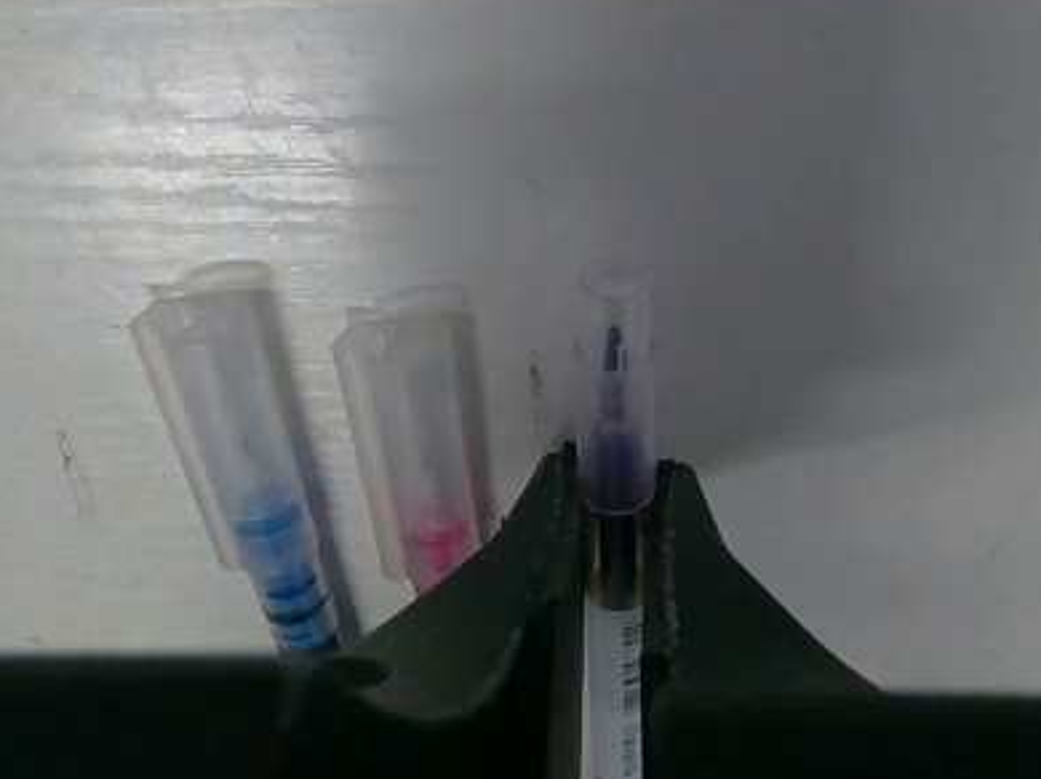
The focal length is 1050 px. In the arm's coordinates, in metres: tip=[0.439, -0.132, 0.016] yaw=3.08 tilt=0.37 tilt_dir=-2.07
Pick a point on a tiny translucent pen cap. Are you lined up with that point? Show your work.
Tiny translucent pen cap: pixel (404, 348)
Spot straight below the gripper: (629, 480)
Gap right in the image ≈ -0.029 m
Gap up in the image ≈ 0.023 m
Image right, in the arm's axes = (cos(yaw), sin(yaw)) = (cos(3.08), sin(3.08)) = (-0.998, 0.062)
Image up, in the arm's axes = (-sin(yaw), cos(yaw)) = (-0.062, -0.998)
Move = gap right × image right + gap up × image up = -0.029 × (-0.998, 0.062) + 0.023 × (-0.062, -0.998) = (0.028, -0.025) m
Goal = tip + move = (0.439, -0.132) + (0.028, -0.025) = (0.467, -0.157) m
Distance to move = √(0.028² + (-0.025)²) = 0.038 m
Lined up (within 0.02 m)? 0.038 ≥ 0.02, so no
